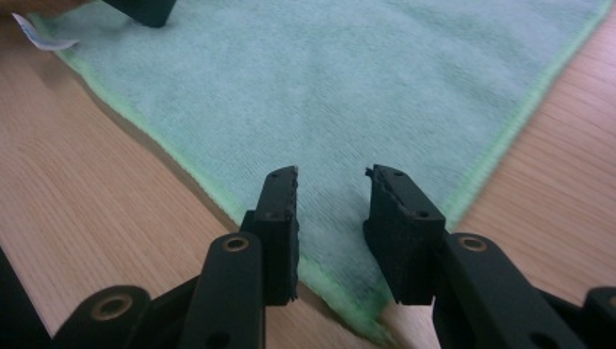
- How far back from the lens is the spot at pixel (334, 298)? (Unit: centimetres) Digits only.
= 10.0
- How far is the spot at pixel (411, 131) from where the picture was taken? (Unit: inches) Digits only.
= 5.3
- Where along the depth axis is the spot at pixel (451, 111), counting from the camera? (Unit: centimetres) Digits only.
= 13.9
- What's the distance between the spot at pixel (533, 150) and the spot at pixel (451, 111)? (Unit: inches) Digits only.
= 1.4
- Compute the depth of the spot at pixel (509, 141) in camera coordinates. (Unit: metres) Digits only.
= 0.128
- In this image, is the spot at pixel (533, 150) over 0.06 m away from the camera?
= Yes
